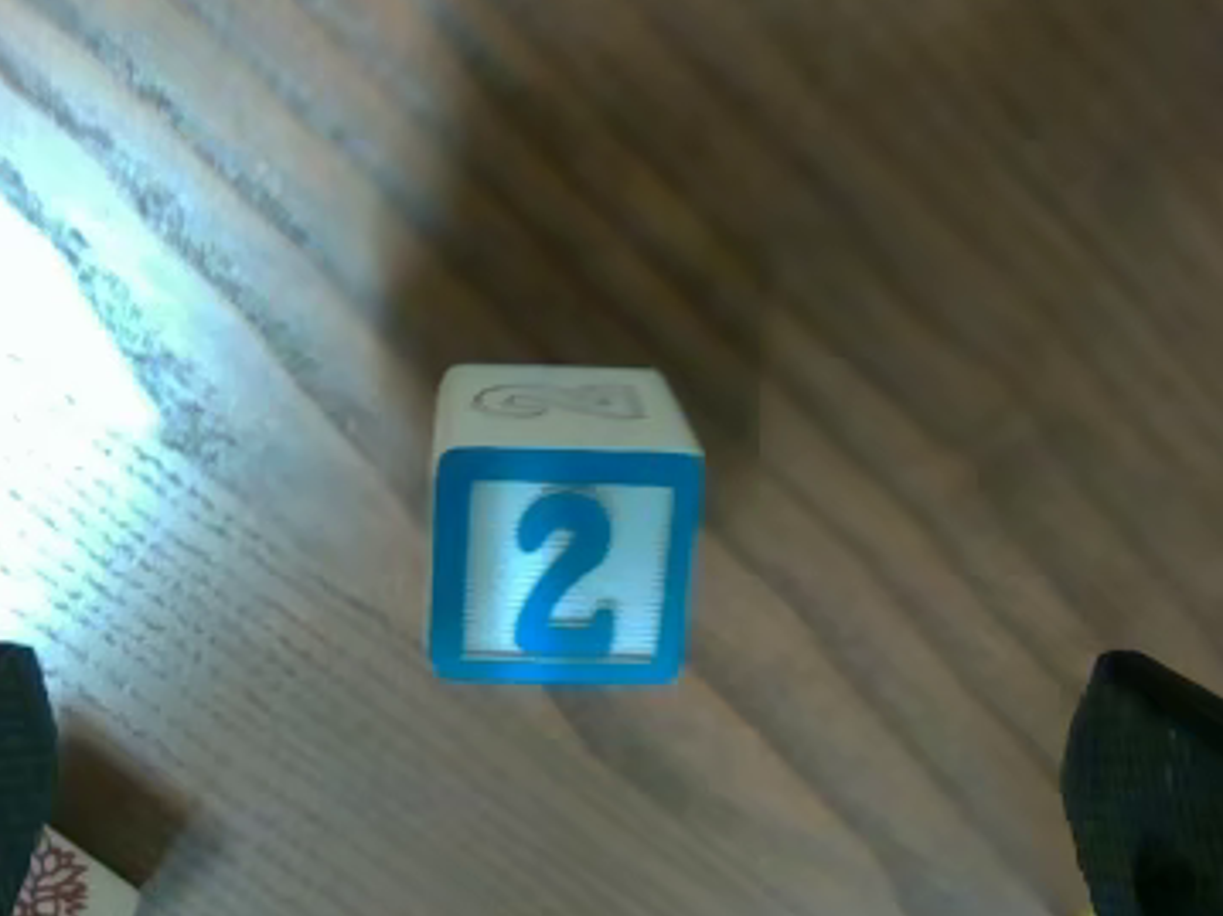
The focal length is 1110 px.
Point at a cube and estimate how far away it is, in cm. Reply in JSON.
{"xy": [567, 451], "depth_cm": 12.2}
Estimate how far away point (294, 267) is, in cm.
14.6
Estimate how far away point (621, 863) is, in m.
0.17
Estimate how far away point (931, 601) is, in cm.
16.4
